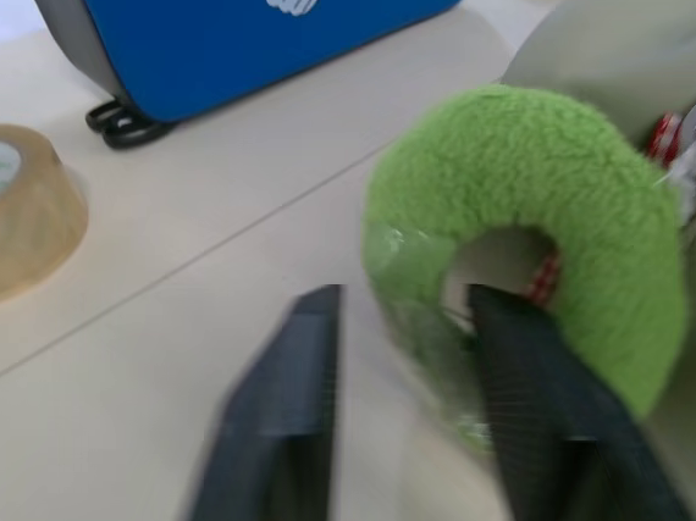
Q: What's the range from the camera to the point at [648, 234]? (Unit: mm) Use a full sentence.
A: The estimated depth of the point at [648, 234] from the camera is 77 mm.
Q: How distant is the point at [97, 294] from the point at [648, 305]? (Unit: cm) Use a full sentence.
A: The distance from the point at [648, 305] to the point at [97, 294] is 24.5 cm.
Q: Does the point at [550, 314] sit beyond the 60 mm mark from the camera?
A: yes
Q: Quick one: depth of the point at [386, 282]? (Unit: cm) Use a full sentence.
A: The range from the camera to the point at [386, 282] is 10.7 cm.
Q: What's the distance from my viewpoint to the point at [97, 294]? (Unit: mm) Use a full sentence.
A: Relative to the camera, the point at [97, 294] sits at a depth of 247 mm.
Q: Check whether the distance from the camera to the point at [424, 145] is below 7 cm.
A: no
